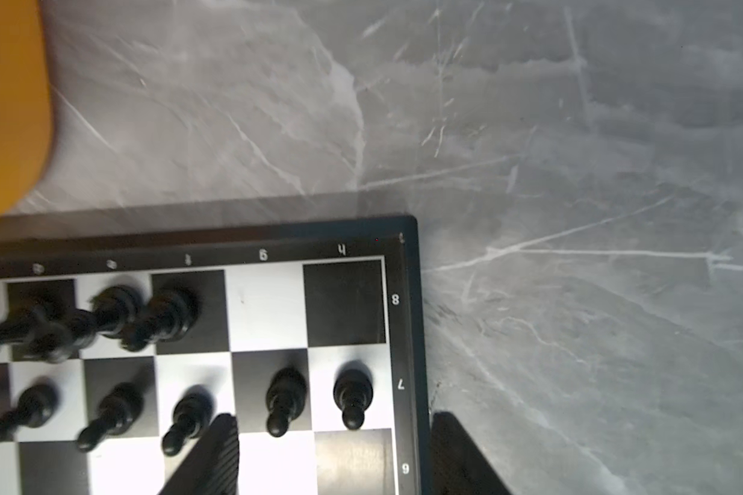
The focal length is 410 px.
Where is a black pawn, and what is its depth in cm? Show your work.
Position in the image: (288, 385)
Edges: (286, 368), (286, 431)
Size in pixels = 431 - 368 = 63 px
True size ~ 2.5 cm
Distance from the camera = focal length * true size / size in pixels = 410 * 2.5 / 63 = 16.3 cm
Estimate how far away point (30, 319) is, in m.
0.160
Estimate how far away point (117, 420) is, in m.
0.160
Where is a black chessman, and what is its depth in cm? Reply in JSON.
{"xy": [35, 407], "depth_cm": 16.3}
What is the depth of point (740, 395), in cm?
17.0
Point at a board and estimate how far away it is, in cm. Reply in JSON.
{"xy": [308, 292], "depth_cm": 16.4}
